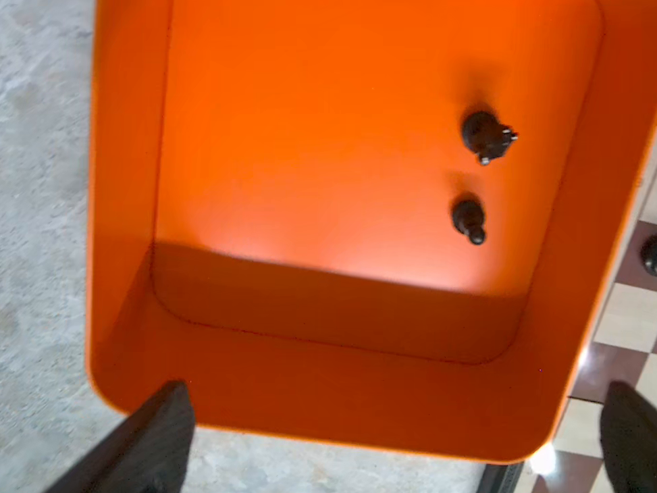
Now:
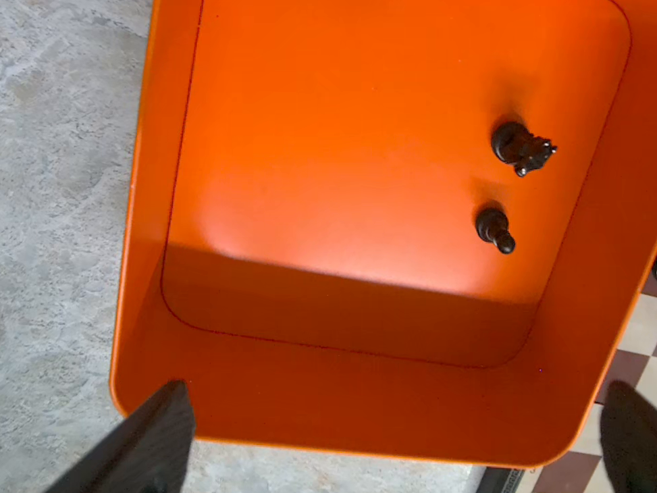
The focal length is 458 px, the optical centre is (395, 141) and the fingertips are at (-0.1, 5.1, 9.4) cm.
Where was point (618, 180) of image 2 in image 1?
[591, 166]
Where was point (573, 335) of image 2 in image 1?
[554, 327]
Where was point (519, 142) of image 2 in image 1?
[484, 130]
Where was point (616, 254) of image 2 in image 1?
[587, 242]
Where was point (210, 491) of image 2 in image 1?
[211, 480]
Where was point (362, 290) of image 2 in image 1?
[344, 284]
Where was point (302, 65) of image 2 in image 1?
[268, 66]
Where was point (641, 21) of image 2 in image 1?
[606, 0]
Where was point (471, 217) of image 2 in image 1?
[447, 209]
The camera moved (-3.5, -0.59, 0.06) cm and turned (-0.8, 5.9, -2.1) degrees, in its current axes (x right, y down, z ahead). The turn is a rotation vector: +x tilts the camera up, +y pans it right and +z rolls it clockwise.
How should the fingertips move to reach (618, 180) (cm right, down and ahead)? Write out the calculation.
Match in image 1: (591, 166)
Lens distortion: small
Corrected for the turn = (591, 166) rotated by (0.8, -5.9, 2.1) degrees = (536, 165)
Disparity in x = 536 − 618 = -82 px
Pixels from centre = 536 − 395 = 141 px
Depth = (focal length × move right − pixels from centre × move ahead) ÷ disparity = (458 × (-3.5) − 141 × 0.06) ÷ (-82) = (-1603 − 8.46) ÷ (-82) = -1611.46 ÷ (-82) = 19.7 cm
Right of the camera = (x − centre x) × depth ÷ focal length = (618 − 395) × 19.7 ÷ 458 = 9.6 cm
Down from the camera = (y − centre y) × depth ÷ focal length = (180 − 141) × 19.7 ÷ 458 = 1.7 cm
From the fingertips = (right, down, depth) − fingertips = (9.6, 1.7, 19.7) − (-0.1, 5.1, 9.4) = (9.7, -3.4, 10.3) cm
Between the fingers? no
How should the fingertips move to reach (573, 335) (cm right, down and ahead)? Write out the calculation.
Match in image 1: (554, 327)
Lens distortion: small
Corrected for the turn = (554, 327) rotated by (0.8, -5.9, 2.1) degrees = (496, 319)
Disparity in x = 496 − 573 = -77 px
Pixels from centre = 496 − 395 = 101 px
Depth = (focal length × move right − pixels from centre × move ahead) ÷ disparity = (458 × (-3.5) − 101 × 0.06) ÷ (-77) = (-1603 − 6.06) ÷ (-77) = -1609.06 ÷ (-77) = 20.9 cm
Right of the camera ≈ 8.1 cm
Down from the camera ≈ 8.3 cm
From the fingertips = (right, down, depth) − fingertips = (8.1, 8.3, 20.9) − (-0.1, 5.1, 9.4) = (8.2, 3.2, 11.5) cm
Between the fingers? no
